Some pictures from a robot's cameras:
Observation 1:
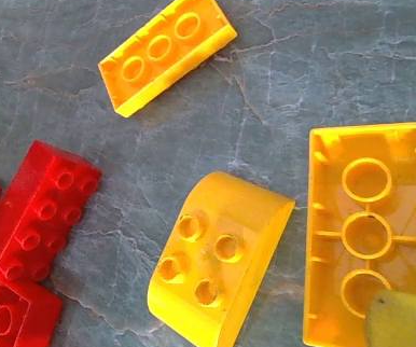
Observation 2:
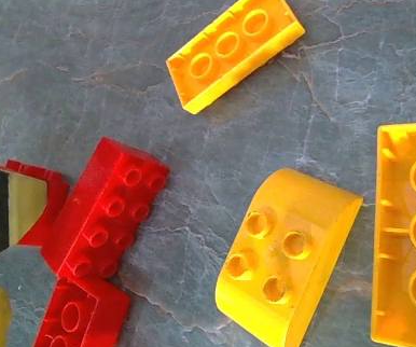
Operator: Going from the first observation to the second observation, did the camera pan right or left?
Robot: left
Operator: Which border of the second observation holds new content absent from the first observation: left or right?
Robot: left
